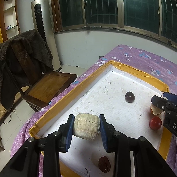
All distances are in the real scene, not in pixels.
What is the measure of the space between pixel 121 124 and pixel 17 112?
1498 millimetres

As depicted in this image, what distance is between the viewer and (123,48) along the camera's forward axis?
51.6 centimetres

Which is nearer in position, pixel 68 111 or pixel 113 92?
pixel 68 111

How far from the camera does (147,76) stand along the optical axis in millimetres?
227

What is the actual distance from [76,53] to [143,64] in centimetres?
144.7

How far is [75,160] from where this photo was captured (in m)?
0.108

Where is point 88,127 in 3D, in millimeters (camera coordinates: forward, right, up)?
(90, 0, -42)

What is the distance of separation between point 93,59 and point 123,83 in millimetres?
1367

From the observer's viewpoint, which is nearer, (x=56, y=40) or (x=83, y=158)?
(x=83, y=158)

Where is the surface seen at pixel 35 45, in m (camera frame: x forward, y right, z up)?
(0.614, -0.464, 0.395)

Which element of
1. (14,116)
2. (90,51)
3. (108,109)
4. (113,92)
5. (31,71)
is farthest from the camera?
(90,51)

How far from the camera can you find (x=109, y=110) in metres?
0.182

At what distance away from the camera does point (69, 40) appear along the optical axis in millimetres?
1468

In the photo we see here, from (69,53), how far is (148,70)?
1.635 metres

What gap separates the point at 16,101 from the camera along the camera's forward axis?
1092 mm

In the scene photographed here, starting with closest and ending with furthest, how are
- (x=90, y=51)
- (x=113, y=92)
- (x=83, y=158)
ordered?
(x=83, y=158)
(x=113, y=92)
(x=90, y=51)

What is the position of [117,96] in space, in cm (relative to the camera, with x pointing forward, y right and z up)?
(21.1, 7.4, -1.9)

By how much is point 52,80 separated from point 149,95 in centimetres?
75.1

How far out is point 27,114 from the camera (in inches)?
39.35

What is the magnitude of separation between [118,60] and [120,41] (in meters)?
0.973

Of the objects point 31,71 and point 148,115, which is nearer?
point 148,115

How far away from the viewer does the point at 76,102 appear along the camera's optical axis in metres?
0.197

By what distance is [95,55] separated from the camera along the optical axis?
145.2 centimetres
